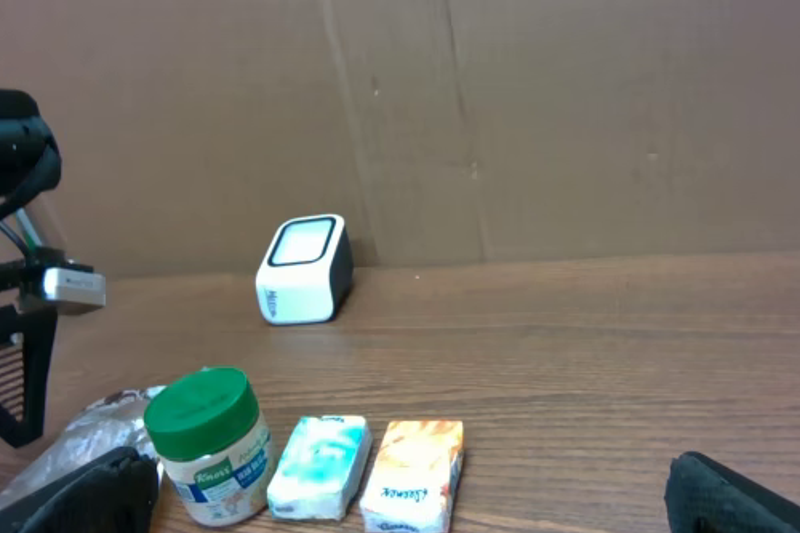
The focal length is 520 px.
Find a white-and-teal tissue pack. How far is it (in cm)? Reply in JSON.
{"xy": [314, 487], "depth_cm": 32.3}
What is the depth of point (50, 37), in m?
0.720
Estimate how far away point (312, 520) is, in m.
0.332
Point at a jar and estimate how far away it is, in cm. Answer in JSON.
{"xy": [204, 416], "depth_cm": 31.0}
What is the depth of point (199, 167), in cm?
73.7
